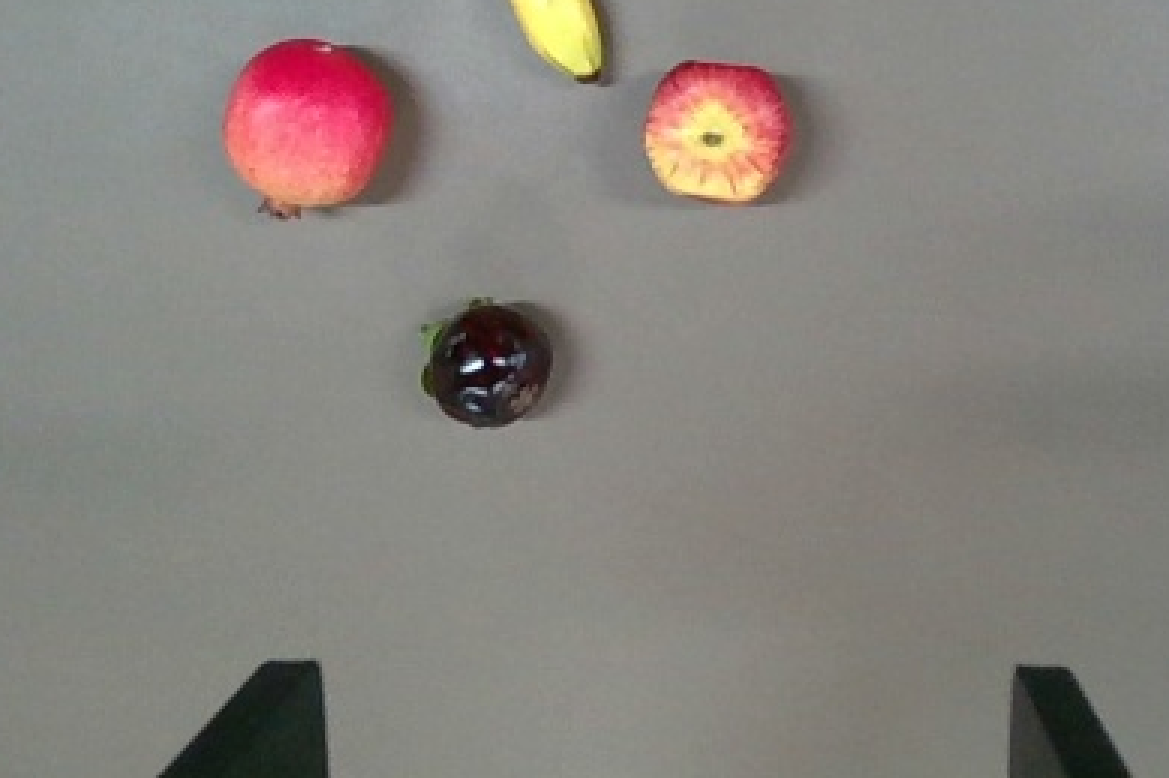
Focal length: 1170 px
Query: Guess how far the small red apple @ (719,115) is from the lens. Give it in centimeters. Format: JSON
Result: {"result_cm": 51.9}
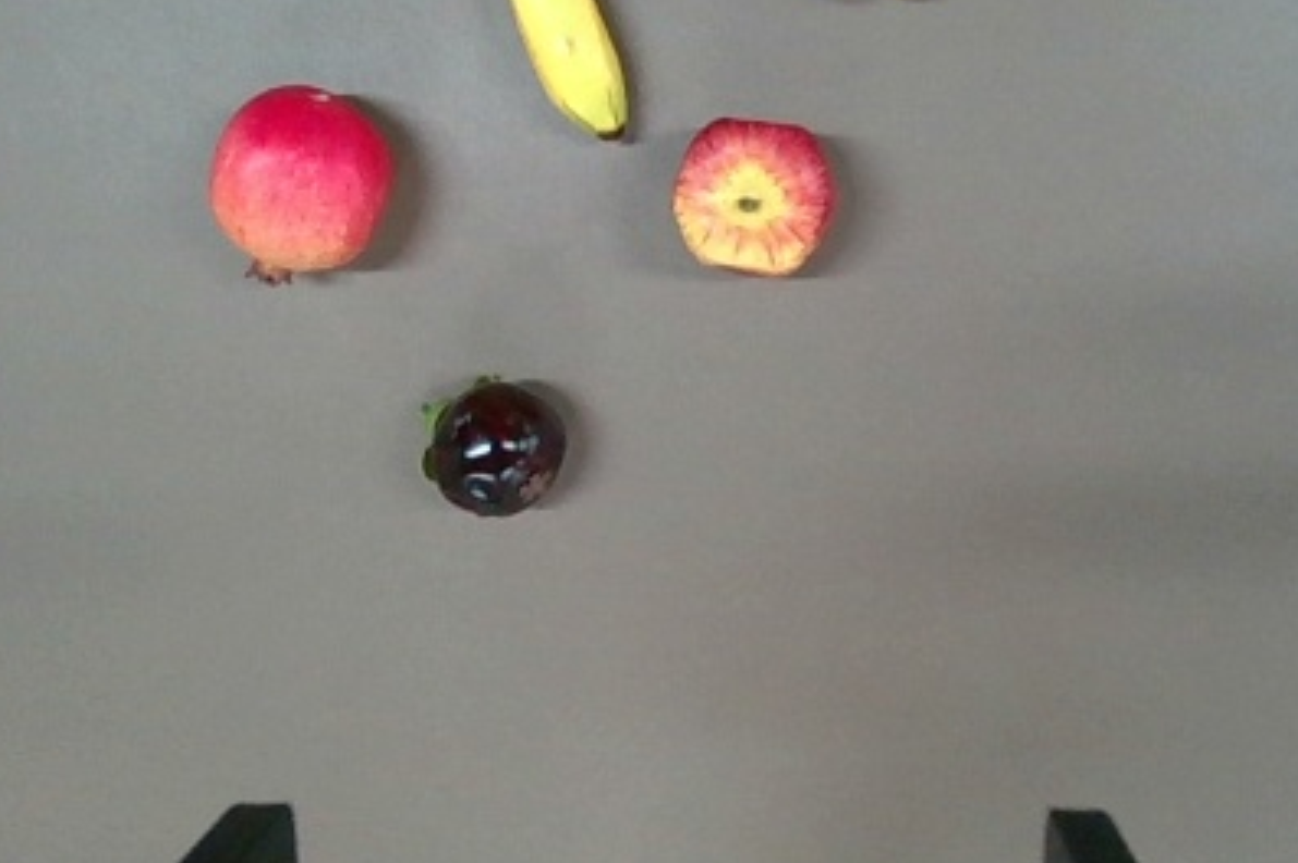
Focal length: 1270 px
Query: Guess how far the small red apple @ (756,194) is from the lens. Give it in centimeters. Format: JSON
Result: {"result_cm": 51.3}
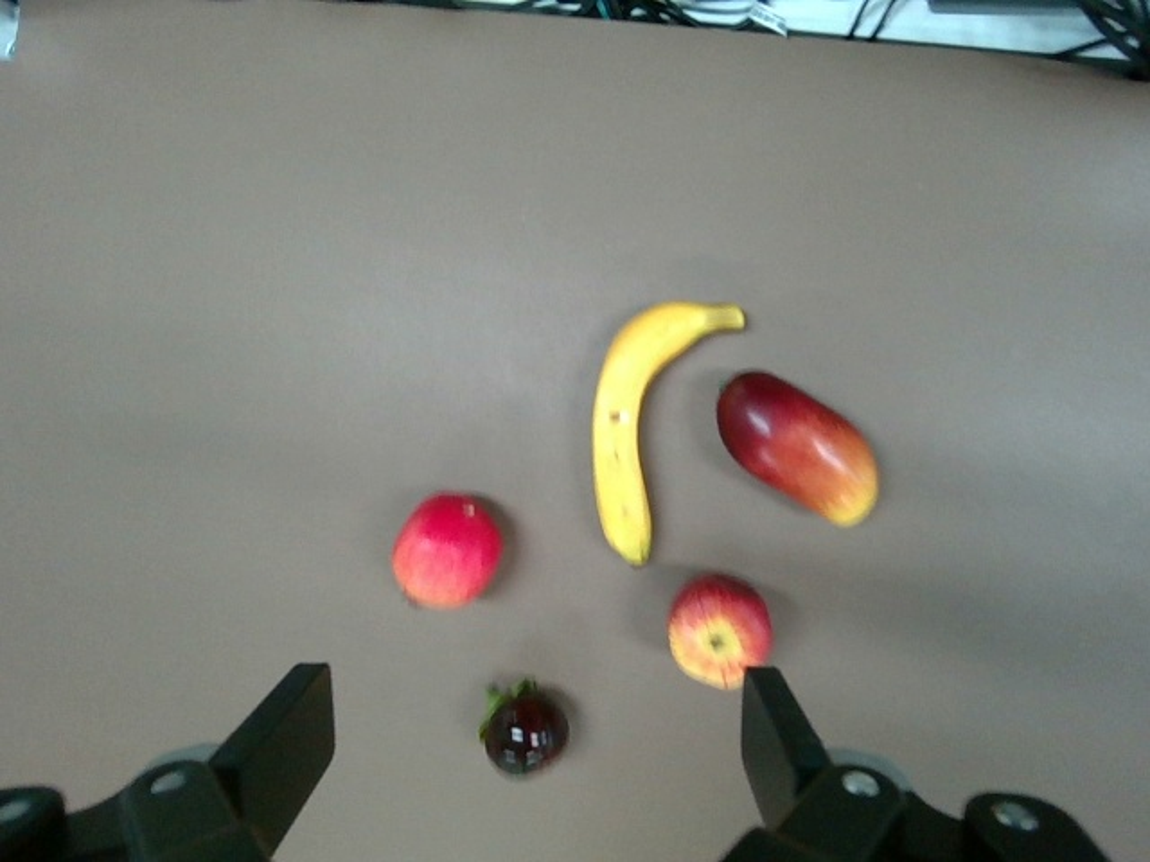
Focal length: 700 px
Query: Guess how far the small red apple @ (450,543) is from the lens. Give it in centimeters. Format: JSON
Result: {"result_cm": 47.5}
